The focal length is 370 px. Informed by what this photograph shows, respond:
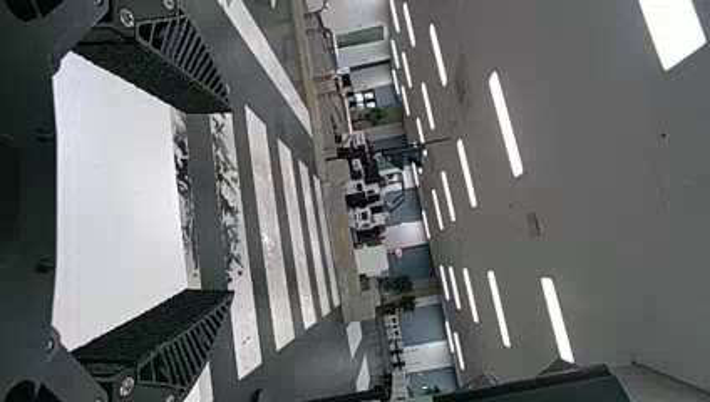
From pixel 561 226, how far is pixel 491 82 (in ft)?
6.416

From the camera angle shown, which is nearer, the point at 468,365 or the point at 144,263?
the point at 144,263

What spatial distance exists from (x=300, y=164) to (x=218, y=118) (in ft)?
8.357

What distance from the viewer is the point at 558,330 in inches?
149.91

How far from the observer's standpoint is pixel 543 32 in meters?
3.075

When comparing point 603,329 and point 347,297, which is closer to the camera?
point 603,329

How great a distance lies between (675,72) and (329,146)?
20.025 ft

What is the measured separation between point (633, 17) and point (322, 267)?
177.10 inches

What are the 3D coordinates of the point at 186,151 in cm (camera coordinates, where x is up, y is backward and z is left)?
(29.1, -220.5, 105.8)

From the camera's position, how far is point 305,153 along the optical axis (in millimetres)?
5867

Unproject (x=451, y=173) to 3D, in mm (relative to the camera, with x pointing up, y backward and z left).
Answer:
(574, -8005, -1990)

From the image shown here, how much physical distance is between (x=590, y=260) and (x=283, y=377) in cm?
274.5

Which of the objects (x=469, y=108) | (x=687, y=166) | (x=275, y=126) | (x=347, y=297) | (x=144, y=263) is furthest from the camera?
(x=347, y=297)

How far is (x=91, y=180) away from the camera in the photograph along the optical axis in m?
0.488

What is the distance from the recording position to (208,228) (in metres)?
2.313

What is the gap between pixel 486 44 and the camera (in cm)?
449.1

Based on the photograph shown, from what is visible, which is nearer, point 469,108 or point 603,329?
point 603,329

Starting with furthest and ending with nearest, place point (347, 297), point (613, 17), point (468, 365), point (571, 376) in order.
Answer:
point (468, 365), point (347, 297), point (613, 17), point (571, 376)

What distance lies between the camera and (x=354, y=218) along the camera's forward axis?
9.338 m

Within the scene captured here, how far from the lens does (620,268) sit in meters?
2.602

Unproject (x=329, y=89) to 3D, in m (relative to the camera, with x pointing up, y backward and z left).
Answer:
(2.241, -7.418, 0.646)

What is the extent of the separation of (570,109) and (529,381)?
2.251m

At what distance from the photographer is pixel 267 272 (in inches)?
124.41
